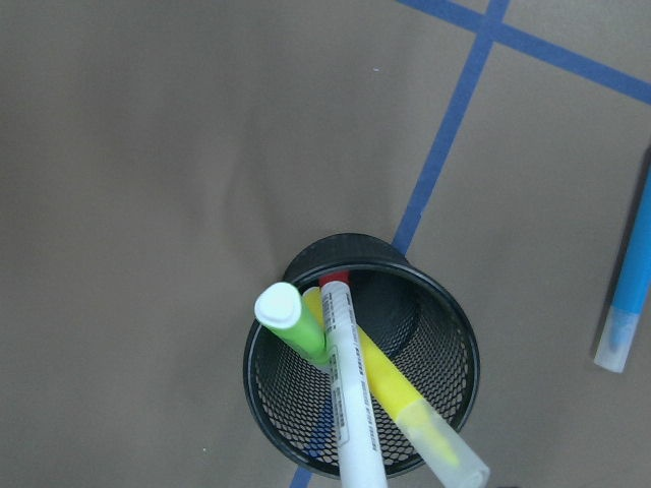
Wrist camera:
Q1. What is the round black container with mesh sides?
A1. A pen cup

Q2. how far between the yellow highlighter at pixel (407,402) and the green pen at pixel (296,323)
I need it in inches. Leave out the unit.
A2. 2.2

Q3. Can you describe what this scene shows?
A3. A round black mesh cup seen from above holds green, yellow and white-barrelled pens or markers. A blue marker lies on the grey surface to the right. Blue lines cross the surface behind the cup.

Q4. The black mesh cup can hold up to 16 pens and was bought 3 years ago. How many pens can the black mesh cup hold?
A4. The black mesh cup can hold up to 16 pens.

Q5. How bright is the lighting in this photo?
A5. Fairly dim

